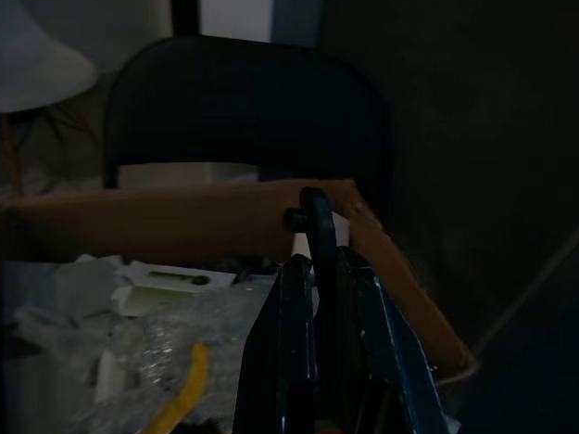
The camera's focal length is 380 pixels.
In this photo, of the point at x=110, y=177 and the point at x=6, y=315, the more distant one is the point at x=110, y=177.
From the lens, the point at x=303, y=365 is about 0.067 m away.
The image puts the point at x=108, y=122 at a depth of 0.556 m.
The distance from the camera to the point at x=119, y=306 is 0.456 m.
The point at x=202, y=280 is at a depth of 0.502 m.
